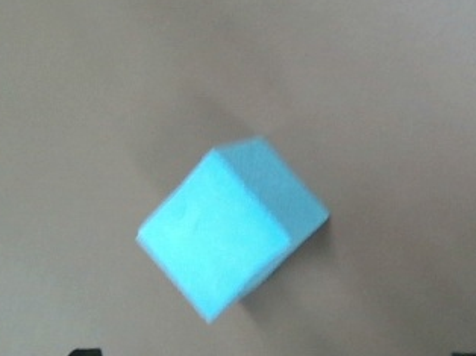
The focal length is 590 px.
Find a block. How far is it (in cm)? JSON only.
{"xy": [241, 214], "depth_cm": 27.4}
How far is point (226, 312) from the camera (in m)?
0.35
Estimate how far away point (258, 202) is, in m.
0.27
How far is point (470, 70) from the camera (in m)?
0.29
